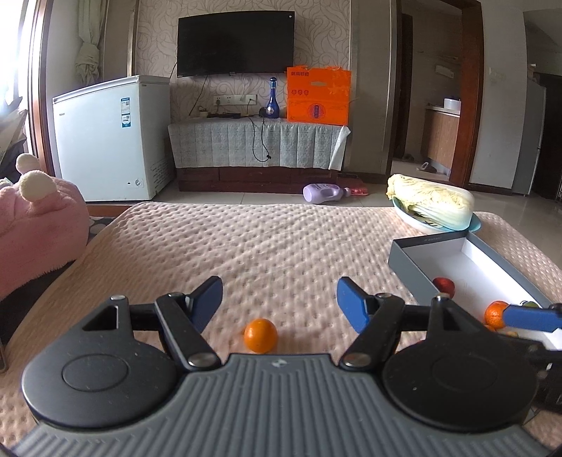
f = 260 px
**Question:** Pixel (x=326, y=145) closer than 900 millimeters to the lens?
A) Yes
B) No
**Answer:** B) No

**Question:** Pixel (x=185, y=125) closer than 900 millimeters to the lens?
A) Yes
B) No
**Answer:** B) No

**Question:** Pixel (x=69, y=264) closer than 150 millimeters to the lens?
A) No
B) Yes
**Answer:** A) No

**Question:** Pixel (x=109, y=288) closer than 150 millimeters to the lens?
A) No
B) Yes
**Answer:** A) No

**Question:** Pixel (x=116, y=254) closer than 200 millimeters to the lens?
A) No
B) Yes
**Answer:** A) No

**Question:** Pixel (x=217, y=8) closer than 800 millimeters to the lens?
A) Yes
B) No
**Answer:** B) No

